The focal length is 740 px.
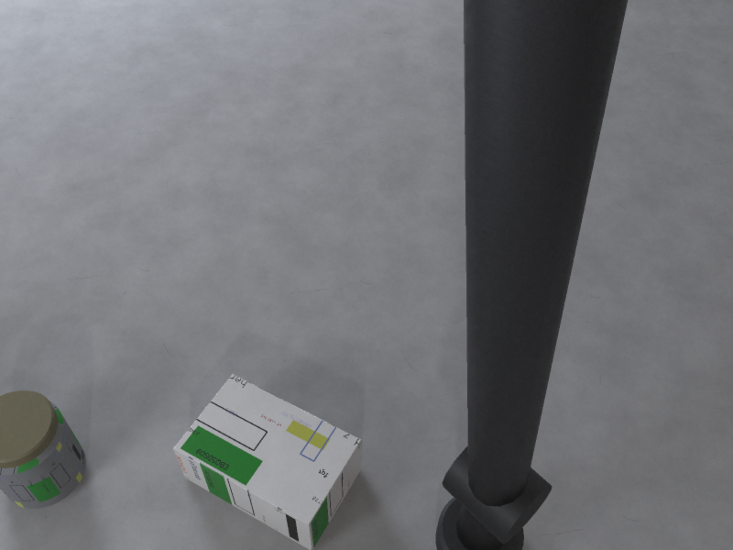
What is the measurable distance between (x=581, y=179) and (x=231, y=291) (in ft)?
2.381

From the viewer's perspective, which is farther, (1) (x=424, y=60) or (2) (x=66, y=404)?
(1) (x=424, y=60)

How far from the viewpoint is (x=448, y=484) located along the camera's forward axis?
638 millimetres

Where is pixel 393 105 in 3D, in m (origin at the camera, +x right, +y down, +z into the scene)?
(0.044, -0.276, 1.203)

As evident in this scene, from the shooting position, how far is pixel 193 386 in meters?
0.858

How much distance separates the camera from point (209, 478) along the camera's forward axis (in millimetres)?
743

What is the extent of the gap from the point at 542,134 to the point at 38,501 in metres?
0.693

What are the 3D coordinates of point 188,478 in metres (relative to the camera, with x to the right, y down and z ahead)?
(-0.189, 0.216, 0.782)

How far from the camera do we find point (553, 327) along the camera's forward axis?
0.367 metres

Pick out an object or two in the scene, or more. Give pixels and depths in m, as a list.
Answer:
- box (270, 460): 0.726 m
- jar (37, 451): 0.695 m

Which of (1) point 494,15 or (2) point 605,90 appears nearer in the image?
(1) point 494,15

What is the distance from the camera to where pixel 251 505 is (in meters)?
0.733

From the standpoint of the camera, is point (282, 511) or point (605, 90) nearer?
point (605, 90)

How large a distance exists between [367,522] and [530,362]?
17.08 inches

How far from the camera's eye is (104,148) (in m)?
1.126

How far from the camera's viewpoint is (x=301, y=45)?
1311 mm

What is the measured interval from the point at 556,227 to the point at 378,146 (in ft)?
2.855

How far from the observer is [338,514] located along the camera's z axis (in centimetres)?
76.2
